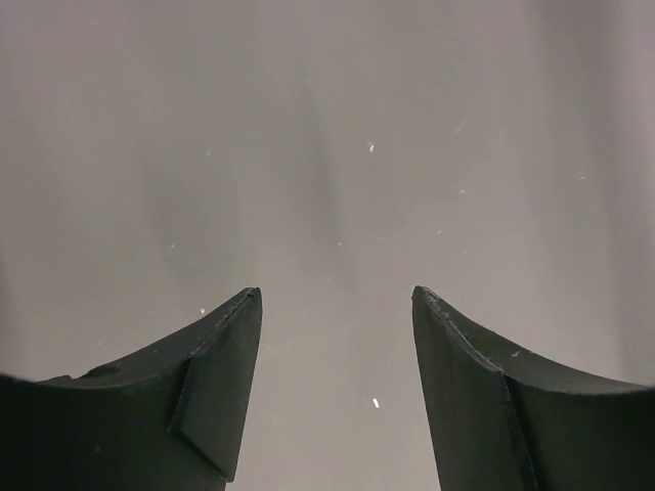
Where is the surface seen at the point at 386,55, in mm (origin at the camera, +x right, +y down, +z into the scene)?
(36, -129, 270)

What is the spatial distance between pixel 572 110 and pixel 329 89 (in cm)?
20.0

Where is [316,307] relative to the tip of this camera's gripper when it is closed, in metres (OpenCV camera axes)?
(-0.012, 0.023, 0.128)

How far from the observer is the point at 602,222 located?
0.335 metres

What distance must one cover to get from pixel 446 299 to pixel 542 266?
9.0 centimetres

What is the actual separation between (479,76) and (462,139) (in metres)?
0.048

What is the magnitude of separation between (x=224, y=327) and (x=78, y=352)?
19.2cm

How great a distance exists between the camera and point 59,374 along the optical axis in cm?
24.0

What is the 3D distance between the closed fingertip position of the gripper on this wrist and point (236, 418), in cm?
5.4

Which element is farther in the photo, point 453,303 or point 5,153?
point 453,303

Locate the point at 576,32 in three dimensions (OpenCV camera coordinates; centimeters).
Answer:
(19.0, -16.6, 30.7)

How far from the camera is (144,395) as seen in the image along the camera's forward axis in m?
0.062

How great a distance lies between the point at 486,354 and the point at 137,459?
0.225 feet

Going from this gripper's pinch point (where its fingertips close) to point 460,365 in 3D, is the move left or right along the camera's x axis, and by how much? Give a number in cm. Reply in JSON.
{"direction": "right", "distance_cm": 2.8}

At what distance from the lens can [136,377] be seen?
69mm

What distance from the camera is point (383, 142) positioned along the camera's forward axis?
0.908 feet

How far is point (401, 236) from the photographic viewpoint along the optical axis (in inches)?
11.36

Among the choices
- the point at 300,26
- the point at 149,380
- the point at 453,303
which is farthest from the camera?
the point at 453,303

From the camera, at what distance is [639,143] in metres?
0.336

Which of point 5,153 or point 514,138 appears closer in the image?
point 5,153

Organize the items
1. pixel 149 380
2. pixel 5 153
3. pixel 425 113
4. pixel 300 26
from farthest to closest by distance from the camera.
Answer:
1. pixel 425 113
2. pixel 300 26
3. pixel 5 153
4. pixel 149 380

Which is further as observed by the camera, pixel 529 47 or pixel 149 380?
pixel 529 47

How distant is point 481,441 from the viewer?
7.8cm

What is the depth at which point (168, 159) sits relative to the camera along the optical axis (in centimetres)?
24.2

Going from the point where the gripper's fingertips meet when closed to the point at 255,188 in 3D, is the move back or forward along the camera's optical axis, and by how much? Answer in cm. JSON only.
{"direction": "forward", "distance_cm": 10.9}

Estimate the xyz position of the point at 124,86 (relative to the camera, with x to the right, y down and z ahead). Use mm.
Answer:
(-122, -93, 232)

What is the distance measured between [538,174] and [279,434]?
0.277 m
